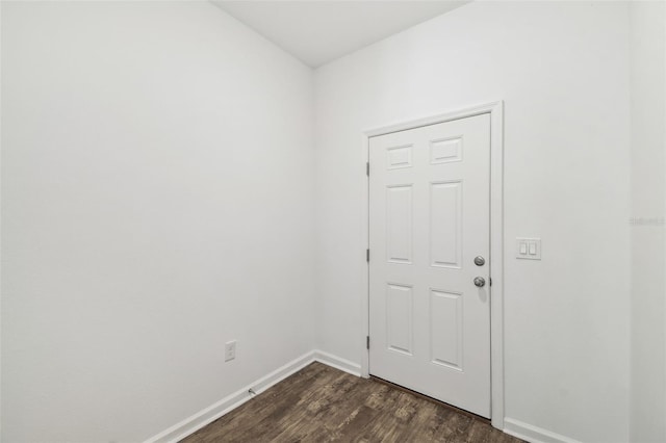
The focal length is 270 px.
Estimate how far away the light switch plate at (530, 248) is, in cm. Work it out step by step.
Endpoints: (516, 248), (540, 248)
Real size ≈ 14.9 cm
Size in the image = 540 − 516 = 24 px
Distance from the camera = focal length × real size / size in the image = 270 × 14.9 / 24 = 167.6 cm
